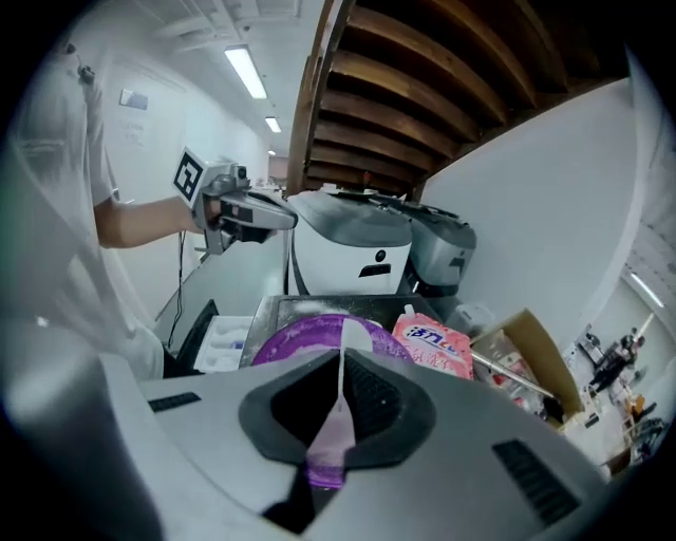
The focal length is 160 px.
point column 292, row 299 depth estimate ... 420 millimetres
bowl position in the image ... column 306, row 340
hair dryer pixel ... not in view
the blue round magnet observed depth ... not visible
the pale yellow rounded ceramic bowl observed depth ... pale yellow rounded ceramic bowl not found
